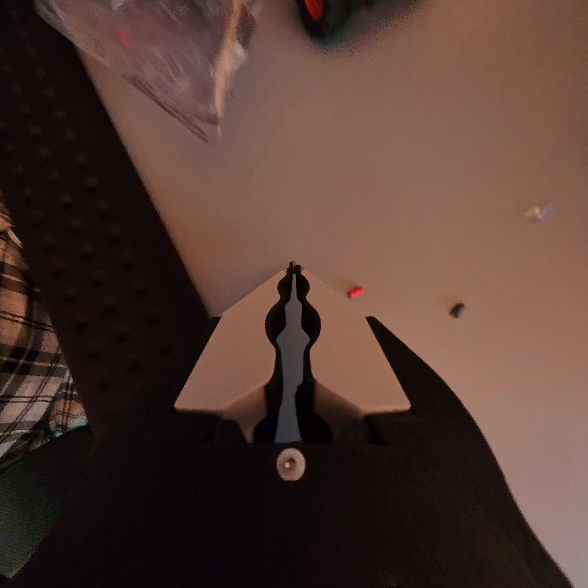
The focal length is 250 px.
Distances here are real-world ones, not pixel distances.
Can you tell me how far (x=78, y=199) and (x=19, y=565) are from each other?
364 mm

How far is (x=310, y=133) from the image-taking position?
0.194m

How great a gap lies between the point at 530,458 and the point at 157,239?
28.7 centimetres

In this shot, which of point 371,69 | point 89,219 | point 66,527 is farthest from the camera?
point 371,69

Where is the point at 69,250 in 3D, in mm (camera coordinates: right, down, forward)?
(-159, -31, 175)

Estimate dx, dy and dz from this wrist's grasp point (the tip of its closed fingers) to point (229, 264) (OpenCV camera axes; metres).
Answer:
(-0.050, -0.007, 0.034)

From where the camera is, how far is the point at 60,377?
283mm

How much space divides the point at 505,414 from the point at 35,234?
344 mm

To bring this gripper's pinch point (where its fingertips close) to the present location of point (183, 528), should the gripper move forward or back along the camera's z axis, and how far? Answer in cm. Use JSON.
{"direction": "back", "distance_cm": 11.1}

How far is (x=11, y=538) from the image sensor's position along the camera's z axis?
0.249 m

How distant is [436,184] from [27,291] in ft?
1.252

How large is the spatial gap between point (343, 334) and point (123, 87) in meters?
0.283

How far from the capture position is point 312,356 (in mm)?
79

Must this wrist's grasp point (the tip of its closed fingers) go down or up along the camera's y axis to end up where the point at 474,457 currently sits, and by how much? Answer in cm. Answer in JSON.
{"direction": "down", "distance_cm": 5.1}

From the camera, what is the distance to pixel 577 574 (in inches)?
5.61

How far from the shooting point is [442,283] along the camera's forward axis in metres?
0.172

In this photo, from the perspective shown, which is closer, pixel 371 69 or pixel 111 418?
pixel 111 418

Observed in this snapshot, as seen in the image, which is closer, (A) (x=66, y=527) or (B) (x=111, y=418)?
(A) (x=66, y=527)

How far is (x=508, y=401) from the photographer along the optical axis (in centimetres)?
15.8

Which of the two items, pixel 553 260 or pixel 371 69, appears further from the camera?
pixel 371 69

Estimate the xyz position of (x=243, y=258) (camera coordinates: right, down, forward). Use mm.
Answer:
(-38, -27, 186)

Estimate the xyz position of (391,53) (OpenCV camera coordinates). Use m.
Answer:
(0.078, -0.192, 0.197)

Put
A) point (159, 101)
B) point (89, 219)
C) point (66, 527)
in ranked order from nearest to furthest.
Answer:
point (66, 527) → point (159, 101) → point (89, 219)

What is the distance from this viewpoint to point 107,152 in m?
0.188

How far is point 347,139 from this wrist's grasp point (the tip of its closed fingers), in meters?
0.119

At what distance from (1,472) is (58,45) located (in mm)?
424

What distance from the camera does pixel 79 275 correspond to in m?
0.172
